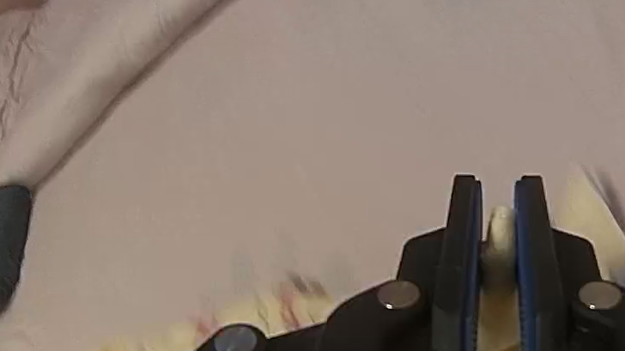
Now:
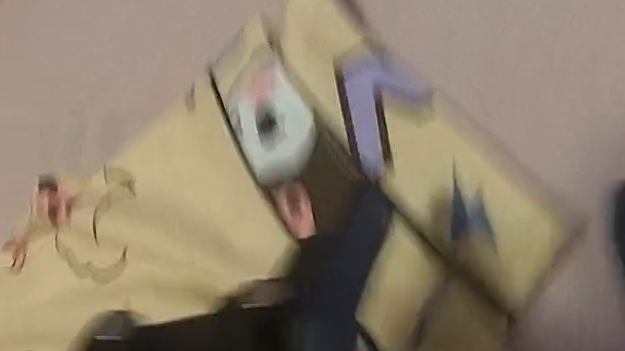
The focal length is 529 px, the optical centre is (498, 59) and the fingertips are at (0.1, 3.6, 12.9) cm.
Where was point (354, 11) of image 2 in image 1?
[623, 220]
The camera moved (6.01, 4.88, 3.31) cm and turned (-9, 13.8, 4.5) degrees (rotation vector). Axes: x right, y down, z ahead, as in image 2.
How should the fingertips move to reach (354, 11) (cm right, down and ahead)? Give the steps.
Match in image 1: (623, 220)
Lens distortion: small
Corrected for the turn = (623, 220) rotated by (9, -13.8, -4.5) degrees = (500, 124)
Parallax in x = 500 - 354 = 146 px
Pixels from centre = 500 - 498 = 2 px
Depth = (focal length · move right - pixels from centre · move ahead) / parallax = (529 · 6.01 - 2 · 3.31) / 146 = (3179.29 - 6.62) / 146 = 3172.67 / 146 = 21.7 cm
Right of the camera ≈ -6.1 cm
Down from the camera ≈ -2.0 cm
From the fingertips = (right, down, depth) - fingertips = (-6.1, -2.0, 21.7) - (0.1, 3.6, 12.9) = (-6.2, -5.6, 8.8) cm
Would the fingertips close on that exact spot? no
